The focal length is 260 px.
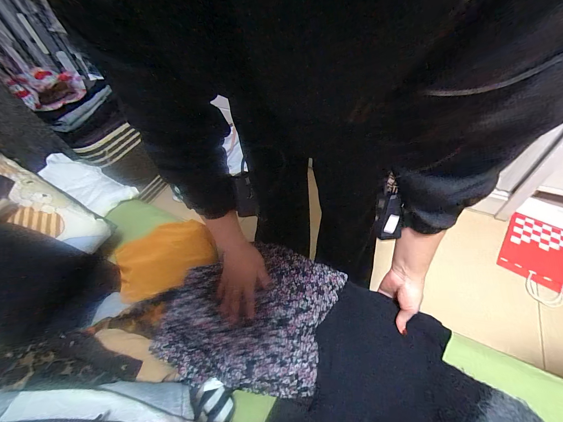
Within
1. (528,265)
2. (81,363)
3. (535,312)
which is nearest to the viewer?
(81,363)

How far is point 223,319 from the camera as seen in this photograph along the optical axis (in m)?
0.471

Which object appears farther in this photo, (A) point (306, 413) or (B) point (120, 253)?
(B) point (120, 253)

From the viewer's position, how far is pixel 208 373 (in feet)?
1.293

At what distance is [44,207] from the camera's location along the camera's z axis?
0.548 metres

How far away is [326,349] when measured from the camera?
0.466m

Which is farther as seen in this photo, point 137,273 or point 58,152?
point 58,152

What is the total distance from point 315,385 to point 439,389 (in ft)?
0.624

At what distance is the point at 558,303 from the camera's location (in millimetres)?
866

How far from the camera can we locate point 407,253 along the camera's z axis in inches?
15.78

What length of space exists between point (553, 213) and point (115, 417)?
1525 mm

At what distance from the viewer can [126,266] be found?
602 mm

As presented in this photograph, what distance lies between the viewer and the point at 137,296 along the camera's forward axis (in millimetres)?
539

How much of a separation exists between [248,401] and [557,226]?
132.9 centimetres

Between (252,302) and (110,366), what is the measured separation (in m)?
0.229

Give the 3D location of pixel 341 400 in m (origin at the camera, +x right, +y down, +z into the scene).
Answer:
(0.098, 0.310, 0.417)

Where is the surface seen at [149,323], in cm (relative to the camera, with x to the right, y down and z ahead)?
(-24.7, 21.0, 47.6)

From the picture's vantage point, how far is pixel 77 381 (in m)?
0.342

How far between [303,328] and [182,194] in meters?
0.315

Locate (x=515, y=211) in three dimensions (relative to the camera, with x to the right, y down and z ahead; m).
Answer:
(0.976, 0.003, 1.067)

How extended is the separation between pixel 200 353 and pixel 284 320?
0.151 metres

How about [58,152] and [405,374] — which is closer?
[405,374]

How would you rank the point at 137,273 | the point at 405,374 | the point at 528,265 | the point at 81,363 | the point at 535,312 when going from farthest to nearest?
the point at 528,265, the point at 535,312, the point at 137,273, the point at 405,374, the point at 81,363
